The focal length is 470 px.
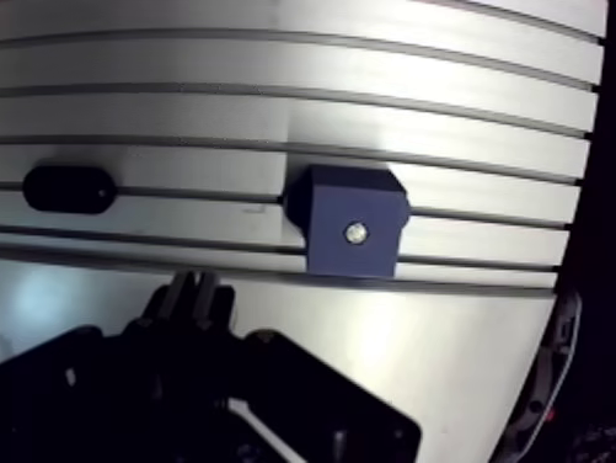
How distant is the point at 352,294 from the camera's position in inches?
18.26

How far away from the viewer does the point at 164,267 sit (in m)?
0.46

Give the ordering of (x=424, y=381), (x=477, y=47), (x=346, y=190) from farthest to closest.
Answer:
1. (x=424, y=381)
2. (x=477, y=47)
3. (x=346, y=190)

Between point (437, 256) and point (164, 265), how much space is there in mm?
276

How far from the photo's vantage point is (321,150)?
1.398ft

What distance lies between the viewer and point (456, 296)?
1.534 feet

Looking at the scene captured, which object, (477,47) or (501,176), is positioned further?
(501,176)

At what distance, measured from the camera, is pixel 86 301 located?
0.46 meters

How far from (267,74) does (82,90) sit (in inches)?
6.98

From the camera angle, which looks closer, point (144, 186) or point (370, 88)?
point (370, 88)

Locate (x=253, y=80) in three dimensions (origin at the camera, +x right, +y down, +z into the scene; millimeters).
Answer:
(-46, -132, 396)

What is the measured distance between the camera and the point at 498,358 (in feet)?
1.64

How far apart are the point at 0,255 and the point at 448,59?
505 millimetres

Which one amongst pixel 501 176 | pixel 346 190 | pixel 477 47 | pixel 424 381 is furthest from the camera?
pixel 424 381

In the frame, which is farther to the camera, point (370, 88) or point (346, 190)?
point (370, 88)

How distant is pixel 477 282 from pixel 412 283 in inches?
2.90

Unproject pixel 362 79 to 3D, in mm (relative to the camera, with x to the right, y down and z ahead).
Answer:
(48, -133, 397)

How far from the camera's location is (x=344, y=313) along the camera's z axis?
471 mm

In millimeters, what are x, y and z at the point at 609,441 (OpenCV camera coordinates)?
(1441, 970, 1730)

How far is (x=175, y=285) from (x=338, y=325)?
335mm

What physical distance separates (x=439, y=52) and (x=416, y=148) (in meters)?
0.09

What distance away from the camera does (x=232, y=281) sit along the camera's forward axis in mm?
455

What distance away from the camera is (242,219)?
444mm
